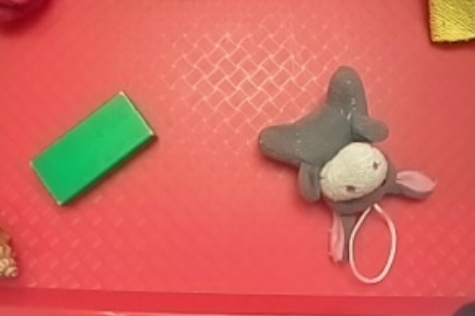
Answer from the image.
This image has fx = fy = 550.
Operator: Measure the width of the green block from the image. Measure in centimetres. Roughly is fine. Write numbers in words.
Robot: three centimetres
Operator: Tell me how long the green block is, end to end. Measure in centimetres. Roughly is fine. Write numbers in words.
Robot: six centimetres
Operator: please estimate depth for the green block
Measure in centimetres. Roughly is fine. Write numbers in words.
Robot: twenty-nine centimetres
